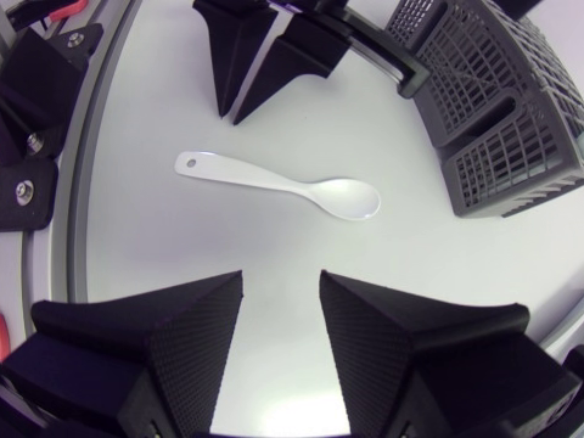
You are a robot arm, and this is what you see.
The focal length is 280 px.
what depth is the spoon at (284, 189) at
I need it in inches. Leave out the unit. 6.8
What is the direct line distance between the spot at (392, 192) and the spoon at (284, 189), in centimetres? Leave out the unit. 7.9
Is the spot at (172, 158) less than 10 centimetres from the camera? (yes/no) No.
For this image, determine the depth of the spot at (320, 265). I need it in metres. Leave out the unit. 0.166
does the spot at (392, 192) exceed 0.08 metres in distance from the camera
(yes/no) Yes.
